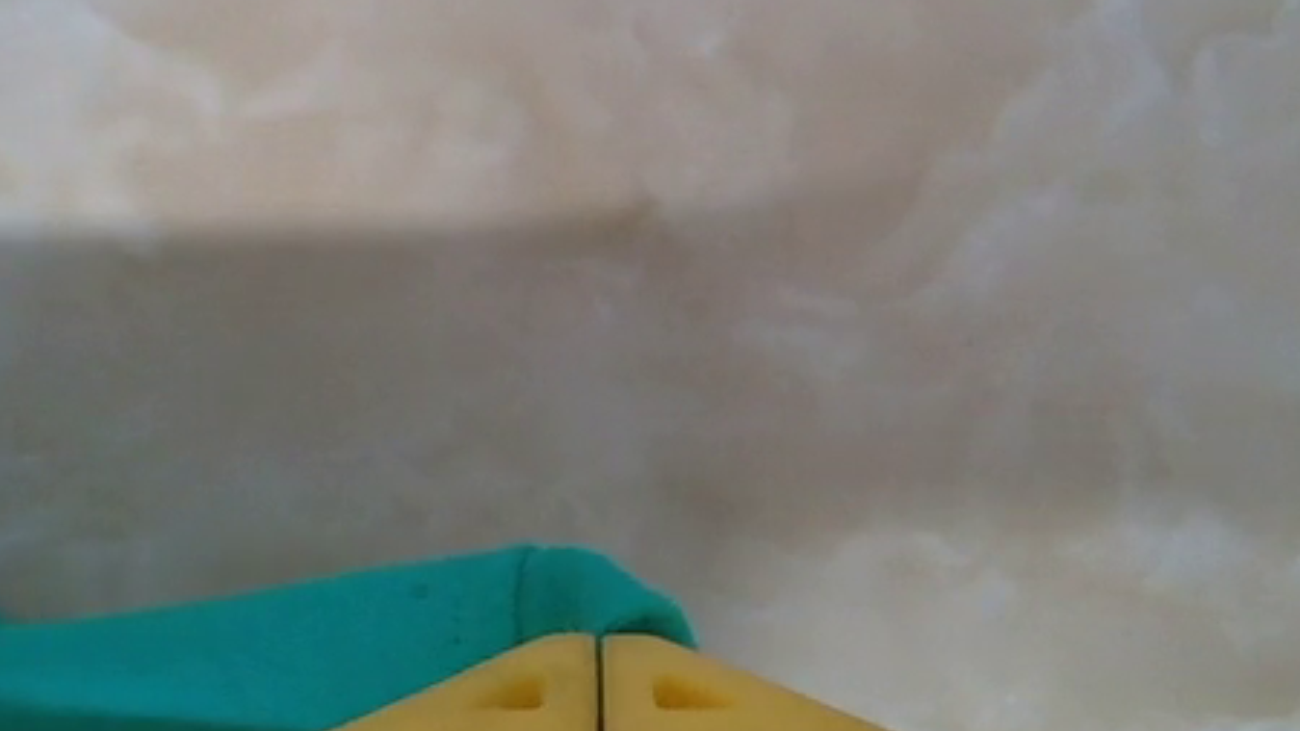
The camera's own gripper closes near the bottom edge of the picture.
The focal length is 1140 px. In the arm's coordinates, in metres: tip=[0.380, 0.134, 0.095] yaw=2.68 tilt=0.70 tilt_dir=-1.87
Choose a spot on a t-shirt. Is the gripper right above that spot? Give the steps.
T-shirt: at (15, 717)
Going straight down, the gripper lands at: (666, 627)
Gap right in the image ~ -0.089 m
Gap up in the image ~ -0.011 m
Image right, in the arm's axes = (cos(yaw), sin(yaw)) = (cos(2.68), sin(2.68)) = (-0.895, 0.445)
Image up, in the arm's axes = (-sin(yaw), cos(yaw)) = (-0.445, -0.895)
Move = gap right * image right + gap up * image up = -0.089 * (-0.895, 0.445) + (-0.011) * (-0.445, -0.895) = (0.085, -0.030) m
New position = tip + move = (0.380, 0.134) + (0.085, -0.030) = (0.465, 0.104) m
Length of the move = sqrt(0.085**2 + (-0.030)**2) = 0.090 m
Lined up (within 0.02 m)? 0.090 >= 0.02, so no
